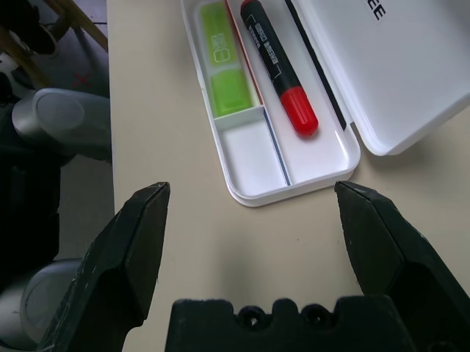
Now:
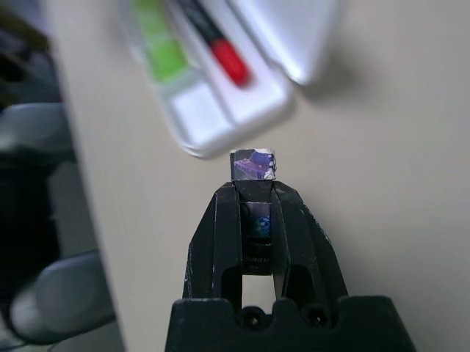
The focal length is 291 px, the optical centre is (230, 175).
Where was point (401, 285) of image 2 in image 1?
out of view
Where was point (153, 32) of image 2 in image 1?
[219, 57]
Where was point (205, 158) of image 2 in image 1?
[251, 208]
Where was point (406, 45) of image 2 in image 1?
out of view
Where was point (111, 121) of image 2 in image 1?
[154, 141]
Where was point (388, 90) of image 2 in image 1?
[465, 180]
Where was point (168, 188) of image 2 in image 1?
[204, 233]
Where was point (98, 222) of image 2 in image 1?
hidden
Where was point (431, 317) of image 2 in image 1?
out of view
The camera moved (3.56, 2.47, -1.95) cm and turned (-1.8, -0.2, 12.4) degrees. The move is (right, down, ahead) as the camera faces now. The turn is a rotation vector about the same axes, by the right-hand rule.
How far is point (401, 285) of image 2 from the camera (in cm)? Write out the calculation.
Match in image 1: out of view, so can't triangulate
Depth ≈ 16.1 cm
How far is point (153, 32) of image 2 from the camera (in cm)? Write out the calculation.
Match in image 1: (219, 57)
Lens distortion: small
With the camera's turn undone = (219, 57) rotated by (1.8, 0.2, -12.4) degrees = (193, 51)
Disparity in x = 193 − 153 = 40 px
Pixels from centre = 193 − 230 = -37 px
Depth = (focal length × move right − pixels from centre × move ahead) ÷ disparity = (291 × 3.56 − (-37) × (-1.95)) ÷ 40 = (1035.96 − 72.15) ÷ 40 = 963.81 ÷ 40 = 24.1 cm
